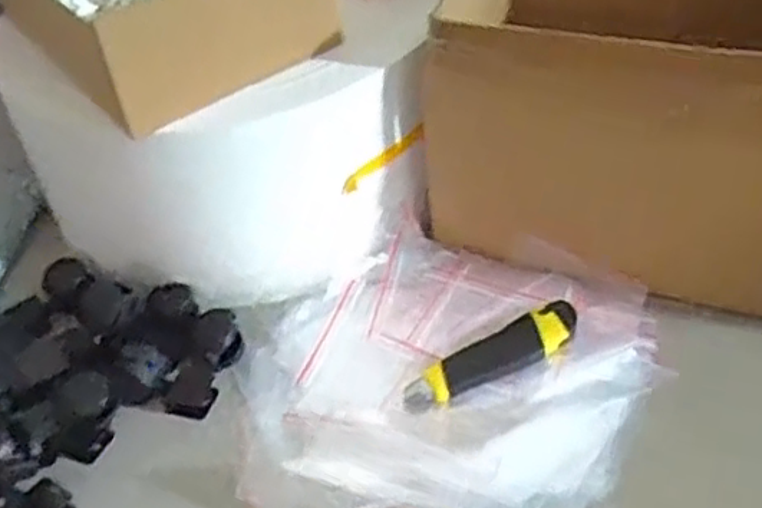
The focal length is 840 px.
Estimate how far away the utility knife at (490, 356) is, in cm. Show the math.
Edges: (403, 403), (577, 315)
True size parallel to the image plane ≈ 15.5 cm
Size in pixels = √((577 - 403)² + (403 - 315)²) = 195 px
Depth = focal length · true size / size in pixels = 840 · 15.5 / 195 = 66.8 cm
